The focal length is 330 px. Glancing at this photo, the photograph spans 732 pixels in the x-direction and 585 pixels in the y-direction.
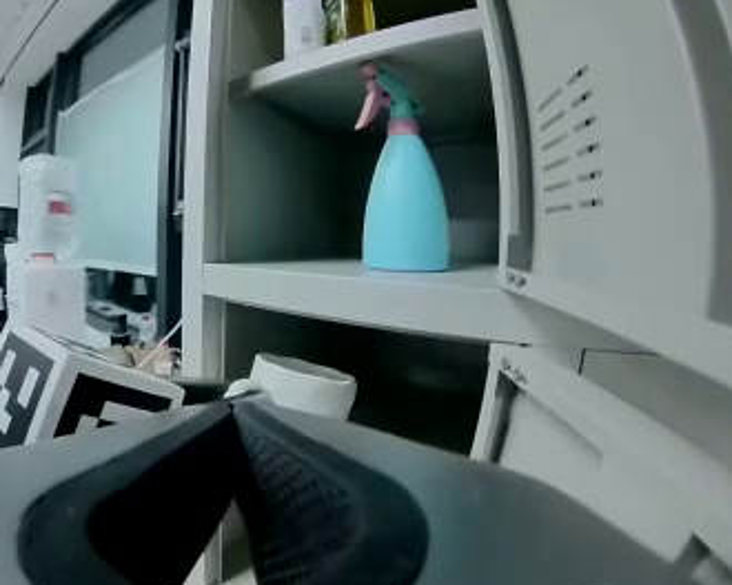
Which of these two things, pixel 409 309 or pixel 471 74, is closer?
pixel 409 309

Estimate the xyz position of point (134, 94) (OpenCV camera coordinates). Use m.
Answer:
(-1.229, -1.128, 1.346)

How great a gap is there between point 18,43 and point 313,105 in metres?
3.343

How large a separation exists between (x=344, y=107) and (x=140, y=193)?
1.530 meters

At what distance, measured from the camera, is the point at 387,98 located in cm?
30.6

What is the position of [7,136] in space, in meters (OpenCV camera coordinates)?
(-3.399, -1.503, 1.759)

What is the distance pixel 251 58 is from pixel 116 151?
5.894 ft

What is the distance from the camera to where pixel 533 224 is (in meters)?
0.200

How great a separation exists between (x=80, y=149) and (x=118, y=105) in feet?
1.845

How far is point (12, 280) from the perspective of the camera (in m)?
0.863

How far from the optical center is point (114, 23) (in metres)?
1.403

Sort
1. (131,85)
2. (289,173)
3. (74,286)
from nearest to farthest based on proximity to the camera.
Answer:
(289,173) < (74,286) < (131,85)

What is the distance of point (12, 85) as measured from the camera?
1.660m

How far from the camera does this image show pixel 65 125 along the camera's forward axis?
65.52 inches

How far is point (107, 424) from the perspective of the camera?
112 mm

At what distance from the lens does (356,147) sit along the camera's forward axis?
60.1cm

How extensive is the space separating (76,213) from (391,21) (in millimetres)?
1445

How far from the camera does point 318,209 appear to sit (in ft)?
1.687

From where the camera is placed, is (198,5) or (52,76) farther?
(52,76)

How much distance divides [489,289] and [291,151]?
0.326m

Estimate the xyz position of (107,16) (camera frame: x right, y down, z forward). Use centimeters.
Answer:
(-162.0, -193.8, 133.8)

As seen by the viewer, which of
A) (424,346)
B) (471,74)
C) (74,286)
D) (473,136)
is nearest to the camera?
(471,74)

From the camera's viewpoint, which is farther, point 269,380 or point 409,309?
point 269,380
